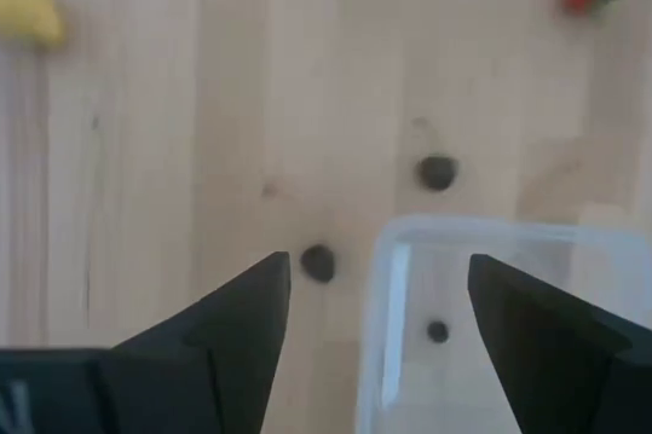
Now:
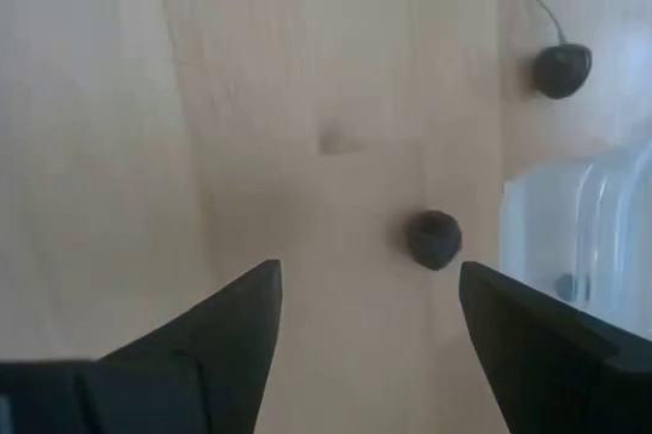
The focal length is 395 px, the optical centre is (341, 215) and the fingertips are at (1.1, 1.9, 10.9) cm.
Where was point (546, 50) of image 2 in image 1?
[428, 157]
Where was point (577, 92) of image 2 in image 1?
[449, 189]
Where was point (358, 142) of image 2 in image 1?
[286, 194]
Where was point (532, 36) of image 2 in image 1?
[423, 149]
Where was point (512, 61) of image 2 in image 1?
[407, 163]
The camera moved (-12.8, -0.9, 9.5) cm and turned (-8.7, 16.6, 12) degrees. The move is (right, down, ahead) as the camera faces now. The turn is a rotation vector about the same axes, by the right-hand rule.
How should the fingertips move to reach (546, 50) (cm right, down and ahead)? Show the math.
Match in image 1: (428, 157)
Lens distortion: small
Without the rotation = (428, 157) rotated by (8.7, -16.6, -12) degrees = (293, 90)
Parallax in x = 293 - 546 = -253 px
Pixels from centre = 293 - 341 = -48 px
Depth = (focal length * move right - pixels from centre * move ahead) / parallax = (395 * (-12.8) - (-48) * 9.5) / (-253) = (-5056 - (-456)) / (-253) = -4600 / (-253) = 18.2 cm
Right of the camera = (x - centre x) * depth / focal length = (546 - 341) * 18.2 / 395 = 9.4 cm
Down from the camera = (y - centre y) * depth / focal length = (50 - 215) * 18.2 / 395 = -7.6 cm
Offset = (right, down, depth) - fingertips = (9.4, -7.6, 18.2) - (1.1, 1.9, 10.9) = (8.3, -9.5, 7.3) cm
Between the fingers? no
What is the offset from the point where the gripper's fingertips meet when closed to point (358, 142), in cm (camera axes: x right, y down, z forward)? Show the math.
Match in image 1: (286, 194)
Lens distortion: small
Without the rotation = (286, 194) rotated by (8.7, -16.6, -12) degrees = (149, 154)
Parallax in x = 149 - 358 = -209 px
Pixels from centre = 149 - 341 = -192 px
Depth = (focal length * move right - pixels from centre * move ahead) / parallax = (395 * (-12.8) - (-192) * 9.5) / (-209) = (-5056 - (-1824)) / (-209) = -3232 / (-209) = 15.5 cm
Right of the camera = (x - centre x) * depth / focal length = (358 - 341) * 15.5 / 395 = 0.7 cm
Down from the camera = (y - centre y) * depth / focal length = (142 - 215) * 15.5 / 395 = -2.9 cm
Offset = (right, down, depth) - fingertips = (0.7, -2.9, 15.5) - (1.1, 1.9, 10.9) = (-0.4, -4.8, 4.6) cm
Between the fingers? no
